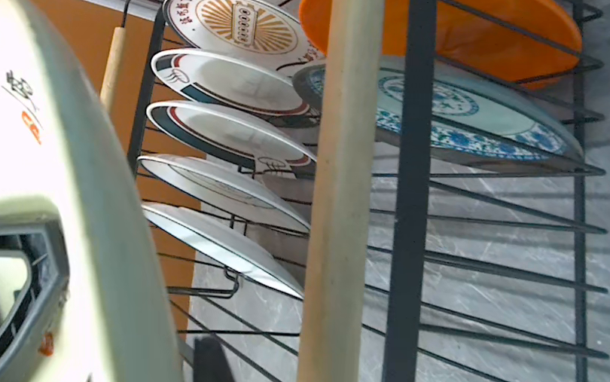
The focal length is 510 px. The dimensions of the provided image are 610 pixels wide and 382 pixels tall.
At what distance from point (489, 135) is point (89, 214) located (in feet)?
0.86

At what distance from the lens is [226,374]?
8.9 cm

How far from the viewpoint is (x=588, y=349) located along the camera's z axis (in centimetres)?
30.1

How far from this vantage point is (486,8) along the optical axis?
0.27 m

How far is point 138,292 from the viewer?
63 mm

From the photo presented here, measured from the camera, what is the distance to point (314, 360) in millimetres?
178

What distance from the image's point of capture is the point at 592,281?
1.078 ft

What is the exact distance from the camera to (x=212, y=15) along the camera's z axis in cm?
51.0

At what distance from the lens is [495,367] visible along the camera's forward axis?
14.56 inches

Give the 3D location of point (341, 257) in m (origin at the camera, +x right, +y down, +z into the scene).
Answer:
(0.009, 0.018, 0.178)

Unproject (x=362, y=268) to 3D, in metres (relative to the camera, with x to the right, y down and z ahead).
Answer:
(0.016, 0.021, 0.181)

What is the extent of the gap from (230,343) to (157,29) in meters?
0.36

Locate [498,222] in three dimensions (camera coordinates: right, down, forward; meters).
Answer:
(0.113, 0.013, 0.370)

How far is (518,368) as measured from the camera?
0.36 meters

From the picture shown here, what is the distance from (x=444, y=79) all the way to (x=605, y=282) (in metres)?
0.14

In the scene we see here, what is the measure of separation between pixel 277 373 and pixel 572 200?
322 millimetres
